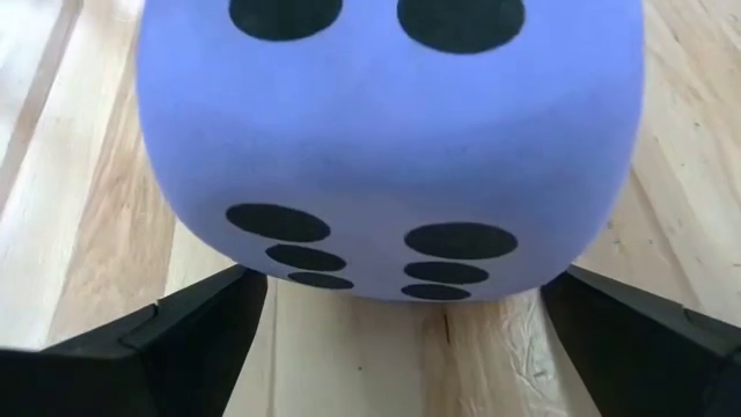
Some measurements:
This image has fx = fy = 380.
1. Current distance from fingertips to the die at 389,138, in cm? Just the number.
6.9
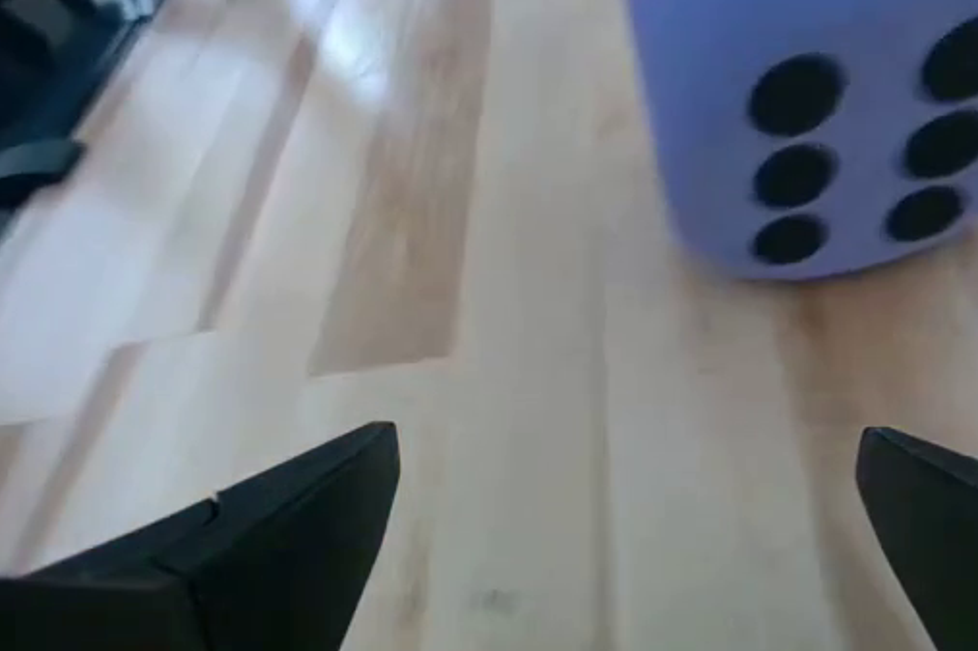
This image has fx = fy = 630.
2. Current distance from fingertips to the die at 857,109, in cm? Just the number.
7.2
